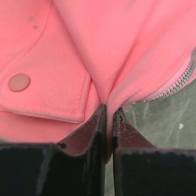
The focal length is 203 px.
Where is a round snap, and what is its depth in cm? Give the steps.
Location: (19, 82)
Edge pixels: (8, 82), (29, 82)
Size in the image = 29 − 8 = 21 px
Actual size ≈ 2.0 cm
Depth = focal length × actual size / size in the image = 203 × 2.0 / 21 = 19.3 cm
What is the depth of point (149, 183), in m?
0.031
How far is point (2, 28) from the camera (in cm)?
21.4
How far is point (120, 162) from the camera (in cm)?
3.3
